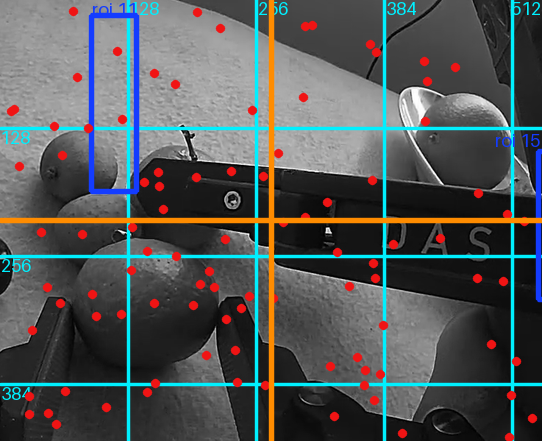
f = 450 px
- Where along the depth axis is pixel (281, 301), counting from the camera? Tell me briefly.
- Pixel (281, 301) is at a depth of 17.1 cm.
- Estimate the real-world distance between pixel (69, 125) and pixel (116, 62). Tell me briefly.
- Going straight from pixel (69, 125) to pixel (116, 62) covers 6.1 cm.
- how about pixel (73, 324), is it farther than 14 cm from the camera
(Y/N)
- N
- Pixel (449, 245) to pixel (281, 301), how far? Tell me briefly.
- The Euclidean distance from pixel (449, 245) to pixel (281, 301) measures 10.5 cm.
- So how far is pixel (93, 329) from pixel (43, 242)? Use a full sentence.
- Taking depth into account, pixel (93, 329) and pixel (43, 242) are 4.5 cm apart.
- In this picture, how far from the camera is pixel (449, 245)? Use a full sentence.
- In this image, the depth of pixel (449, 245) is roughly 7.3 cm.
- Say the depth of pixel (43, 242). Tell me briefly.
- The camera's distance to pixel (43, 242) comes out to 13.3 cm.
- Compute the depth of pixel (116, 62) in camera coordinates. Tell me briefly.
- Looking through the camera, pixel (116, 62) is about 21.4 cm away.
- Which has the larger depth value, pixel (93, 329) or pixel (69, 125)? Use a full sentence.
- In this photo, of pixel (93, 329) and pixel (69, 125), the more distant one is pixel (69, 125).
